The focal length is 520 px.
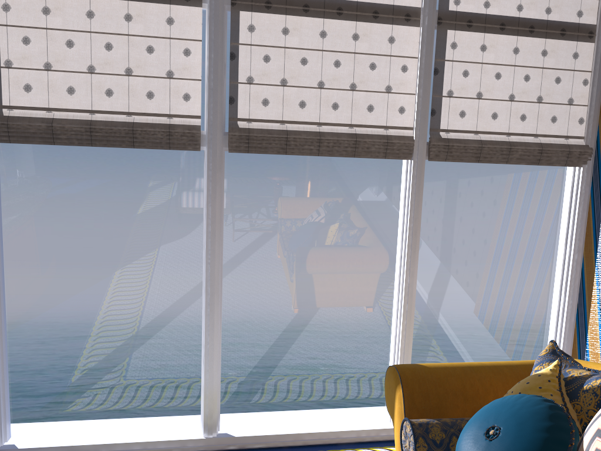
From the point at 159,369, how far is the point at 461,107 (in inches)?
895

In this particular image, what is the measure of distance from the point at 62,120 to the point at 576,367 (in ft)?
10.8

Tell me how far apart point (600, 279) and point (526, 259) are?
2473cm

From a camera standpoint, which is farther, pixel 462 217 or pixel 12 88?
pixel 462 217

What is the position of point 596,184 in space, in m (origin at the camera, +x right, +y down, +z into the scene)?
(2.25, -0.37, 4.12)

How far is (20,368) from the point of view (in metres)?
21.8

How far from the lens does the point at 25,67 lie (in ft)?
11.0

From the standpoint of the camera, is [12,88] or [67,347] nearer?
[12,88]

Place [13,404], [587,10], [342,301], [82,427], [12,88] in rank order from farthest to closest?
[342,301] > [13,404] > [82,427] > [587,10] > [12,88]

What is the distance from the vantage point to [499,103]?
3957mm

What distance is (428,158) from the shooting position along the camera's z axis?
392 centimetres

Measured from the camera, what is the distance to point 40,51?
336 cm

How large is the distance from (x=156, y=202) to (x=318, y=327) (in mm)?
9898

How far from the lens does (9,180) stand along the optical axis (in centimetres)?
2228

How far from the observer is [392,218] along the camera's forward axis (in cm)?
2714

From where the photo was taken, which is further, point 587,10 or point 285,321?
point 285,321

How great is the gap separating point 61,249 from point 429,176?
1814 cm

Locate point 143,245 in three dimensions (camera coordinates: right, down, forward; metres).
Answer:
(-7.71, 0.67, 23.87)

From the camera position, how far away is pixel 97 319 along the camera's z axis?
22837mm

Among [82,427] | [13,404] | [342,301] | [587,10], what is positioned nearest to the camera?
[587,10]

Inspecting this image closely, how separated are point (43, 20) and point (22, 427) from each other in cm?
390

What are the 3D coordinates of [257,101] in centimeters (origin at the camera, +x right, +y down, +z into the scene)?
(-38, -91, 364)

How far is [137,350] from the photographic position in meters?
23.5
